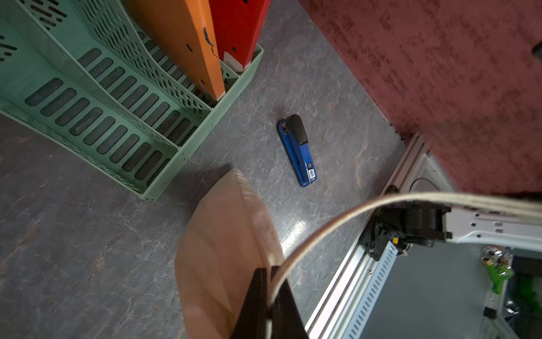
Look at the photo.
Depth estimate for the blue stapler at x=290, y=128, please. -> Roughly 41.4 centimetres.
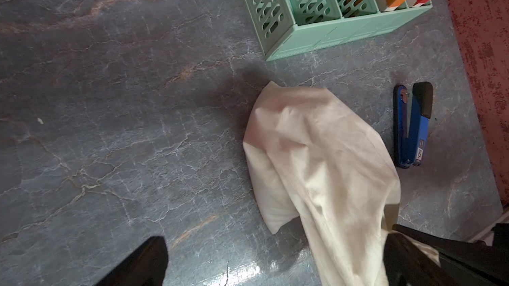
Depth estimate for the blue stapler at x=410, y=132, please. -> Roughly 42.1 centimetres.
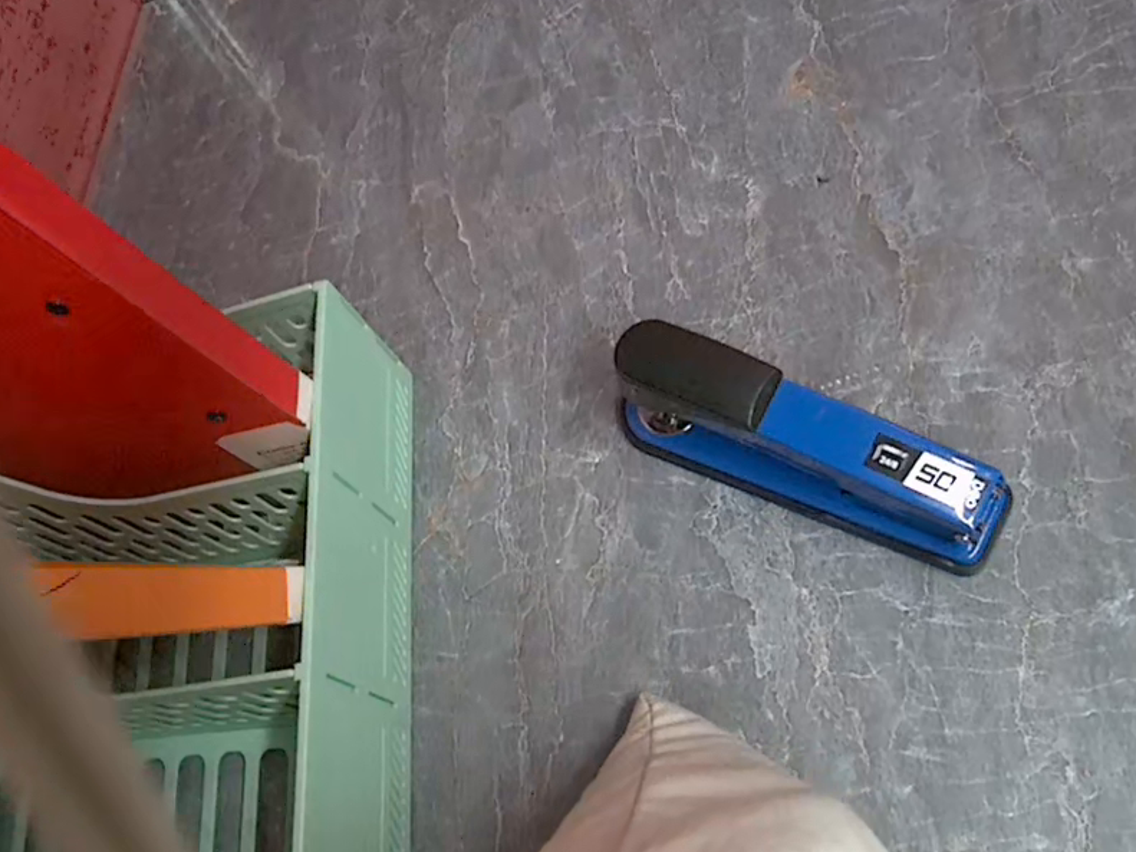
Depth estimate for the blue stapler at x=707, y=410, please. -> Roughly 37.0 centimetres.
